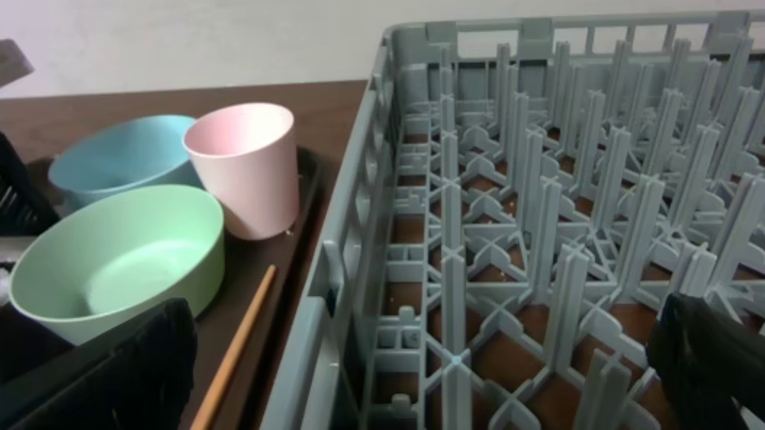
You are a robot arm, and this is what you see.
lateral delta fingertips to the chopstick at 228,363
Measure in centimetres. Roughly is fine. Left by 11 centimetres.
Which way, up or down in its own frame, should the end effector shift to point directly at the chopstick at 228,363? Down.
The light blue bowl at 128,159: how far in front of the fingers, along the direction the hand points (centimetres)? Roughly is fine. Around 32 centimetres.
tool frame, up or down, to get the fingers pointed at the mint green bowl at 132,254 Down.
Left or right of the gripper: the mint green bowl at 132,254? Left.
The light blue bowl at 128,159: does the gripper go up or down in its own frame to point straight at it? Down.
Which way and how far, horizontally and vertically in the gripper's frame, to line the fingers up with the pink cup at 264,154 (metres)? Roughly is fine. Left by 0.10 metres, down by 0.05 metres.
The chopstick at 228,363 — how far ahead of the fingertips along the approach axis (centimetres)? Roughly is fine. Around 12 centimetres.
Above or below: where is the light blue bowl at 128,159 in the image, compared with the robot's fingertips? Above.
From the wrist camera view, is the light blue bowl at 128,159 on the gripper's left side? Yes.
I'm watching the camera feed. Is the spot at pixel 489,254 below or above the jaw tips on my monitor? Above.
